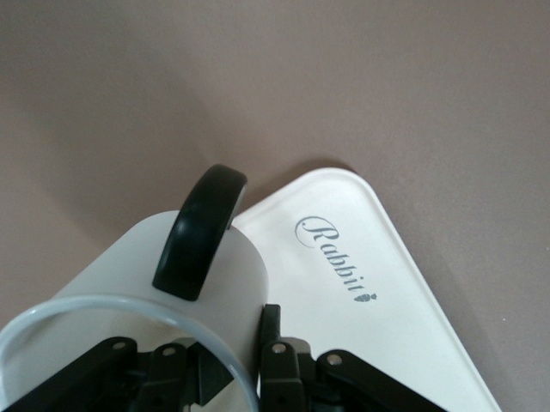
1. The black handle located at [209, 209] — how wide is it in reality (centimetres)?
approx. 1.5 cm
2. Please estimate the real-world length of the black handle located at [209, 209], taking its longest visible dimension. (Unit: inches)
approx. 1.9 in
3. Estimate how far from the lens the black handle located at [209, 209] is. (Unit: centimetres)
approx. 10.8 cm
